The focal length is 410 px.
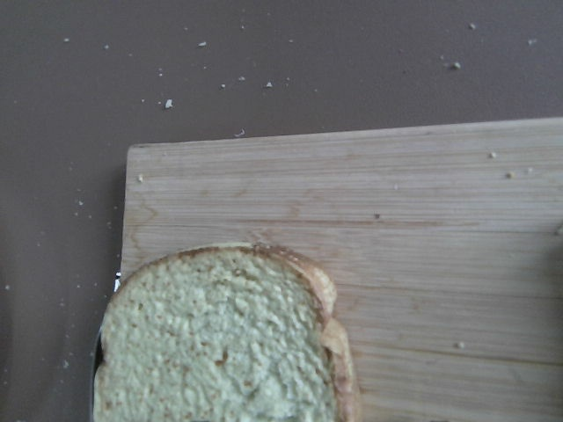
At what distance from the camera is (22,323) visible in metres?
0.24

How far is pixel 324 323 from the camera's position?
0.15 meters

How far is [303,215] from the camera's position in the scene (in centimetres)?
17.7

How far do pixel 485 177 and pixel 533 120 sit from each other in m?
0.03

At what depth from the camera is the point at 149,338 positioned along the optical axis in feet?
0.57

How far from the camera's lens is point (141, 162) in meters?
0.20

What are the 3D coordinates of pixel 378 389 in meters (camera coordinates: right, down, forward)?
(0.038, 0.072, 0.162)

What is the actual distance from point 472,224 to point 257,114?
112 millimetres

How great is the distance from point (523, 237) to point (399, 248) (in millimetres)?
45

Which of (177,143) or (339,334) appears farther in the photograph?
(177,143)

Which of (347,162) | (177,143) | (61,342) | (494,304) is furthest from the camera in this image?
(61,342)

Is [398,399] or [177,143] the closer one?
[398,399]

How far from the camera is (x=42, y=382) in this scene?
231mm

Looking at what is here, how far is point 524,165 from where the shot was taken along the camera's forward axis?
153 mm

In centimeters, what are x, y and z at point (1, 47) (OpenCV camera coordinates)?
(-18.8, -10.8, 27.0)

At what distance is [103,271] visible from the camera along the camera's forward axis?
22.5 cm

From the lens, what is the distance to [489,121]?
16.9 centimetres

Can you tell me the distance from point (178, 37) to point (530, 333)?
218mm

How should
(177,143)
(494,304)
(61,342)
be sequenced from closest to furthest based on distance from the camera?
(494,304)
(177,143)
(61,342)

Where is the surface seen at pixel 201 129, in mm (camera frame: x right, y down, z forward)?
(-43, -42, 214)

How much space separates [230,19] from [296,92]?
57mm

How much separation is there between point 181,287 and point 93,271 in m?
0.08

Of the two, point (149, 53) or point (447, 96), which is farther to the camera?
point (149, 53)
